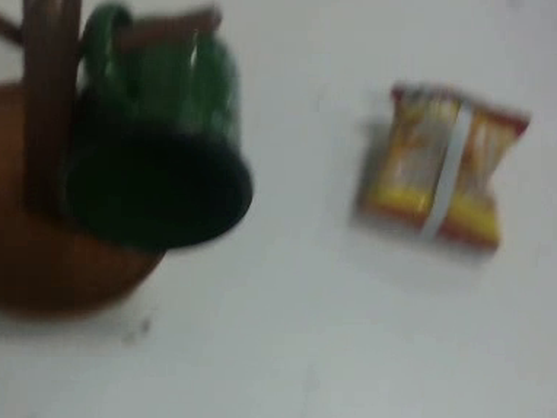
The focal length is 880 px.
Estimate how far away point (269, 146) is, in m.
0.545
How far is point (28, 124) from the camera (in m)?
0.413
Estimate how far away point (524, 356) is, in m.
0.513
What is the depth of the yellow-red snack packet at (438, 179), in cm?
54.1
